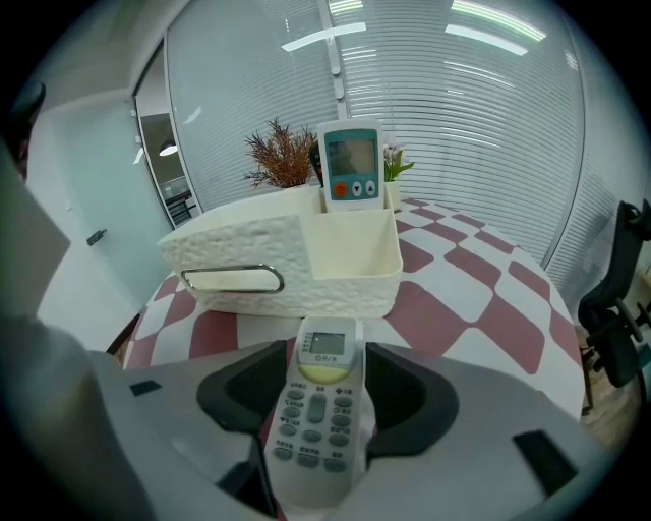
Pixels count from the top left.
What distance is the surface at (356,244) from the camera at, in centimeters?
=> 15.5 cm
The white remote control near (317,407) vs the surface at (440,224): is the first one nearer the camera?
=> yep
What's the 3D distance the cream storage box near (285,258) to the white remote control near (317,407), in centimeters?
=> 9.6 cm
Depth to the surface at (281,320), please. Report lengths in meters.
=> 0.147 m
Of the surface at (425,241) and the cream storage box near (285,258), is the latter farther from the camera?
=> nope
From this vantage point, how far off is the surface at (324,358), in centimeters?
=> 8.5 cm
